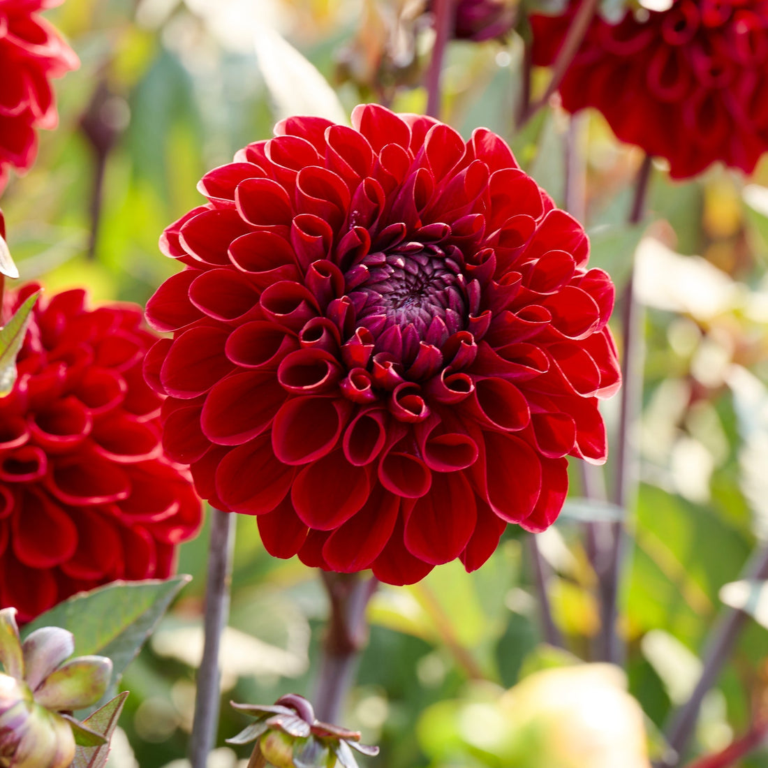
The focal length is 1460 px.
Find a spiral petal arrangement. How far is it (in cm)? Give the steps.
Position in the image: (382, 343)
Edges: (213, 170), (551, 519)
Apparent size = sqrt((551 - 213)^2 + (519 - 170)^2) = 486 px
Physical size ≈ 9.0 cm
Depth = focal length * physical size / apparent size = 1460 * 9.0 / 486 = 27.0 cm
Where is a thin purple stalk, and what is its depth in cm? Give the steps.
Position in the image: (627, 436)
Edges: (611, 658), (646, 159)
Apparent size = sqrt((646 - 611)^2 + (658 - 159)^2) = 500 px
Physical size ≈ 14.6 cm
Depth = focal length * physical size / apparent size = 1460 * 14.6 / 500 = 42.6 cm
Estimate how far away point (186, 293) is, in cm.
26.9
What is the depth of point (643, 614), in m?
0.50
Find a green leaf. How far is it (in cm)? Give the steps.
Position in the image: (113, 618)
Edges: (24, 634), (188, 580)
Apparent size = sqrt((188 - 24)^2 + (634 - 580)^2) = 173 px
Physical size ≈ 3.4 cm
Depth = focal length * physical size / apparent size = 1460 * 3.4 / 173 = 28.7 cm
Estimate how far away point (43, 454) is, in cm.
29.2
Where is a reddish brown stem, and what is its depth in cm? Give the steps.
Position in the image: (341, 639)
Edges: (327, 721), (353, 574)
Apparent size = sqrt((353 - 327)^2 + (721 - 574)^2) = 149 px
Physical size ≈ 3.6 cm
Depth = focal length * physical size / apparent size = 1460 * 3.6 / 149 = 35.3 cm
